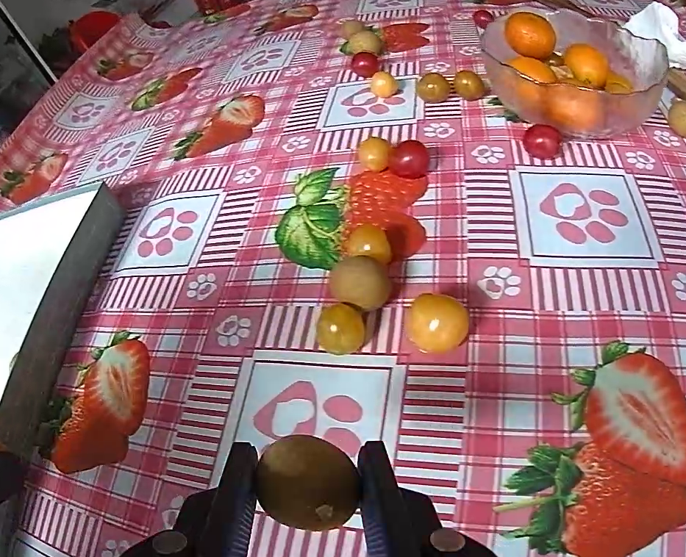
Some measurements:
(1) Depth reading at the spot at pixel (377, 373)?
Solution: 18.7 cm.
(2) Of the two, the spot at pixel (381, 401) and the spot at pixel (519, 12), which is closest to the camera?
Solution: The spot at pixel (381, 401).
(3) Which one is farther, camera-wise: the spot at pixel (678, 332) or the spot at pixel (569, 128)?
Solution: The spot at pixel (569, 128).
(4) Say which is nearer to the lens: the spot at pixel (90, 508) or the spot at pixel (265, 38).
Solution: The spot at pixel (90, 508).
(5) Roughly how far is the spot at pixel (265, 38) from the spot at pixel (519, 12) in the actual scene?
Solution: 30.7 cm.
